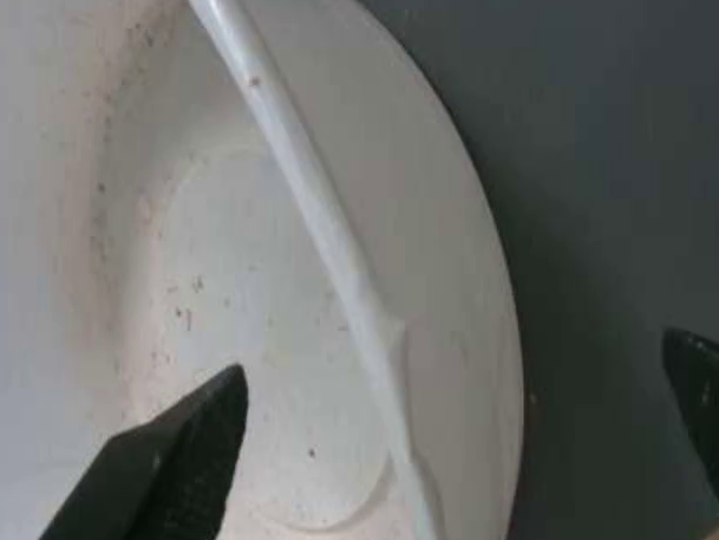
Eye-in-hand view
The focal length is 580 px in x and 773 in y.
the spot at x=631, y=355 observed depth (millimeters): 172
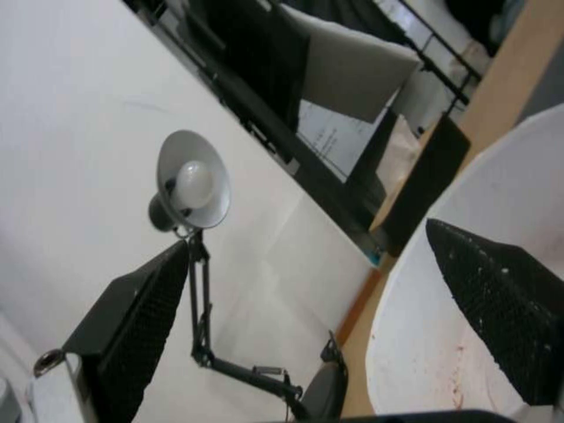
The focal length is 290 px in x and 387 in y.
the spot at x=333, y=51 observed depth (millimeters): 966
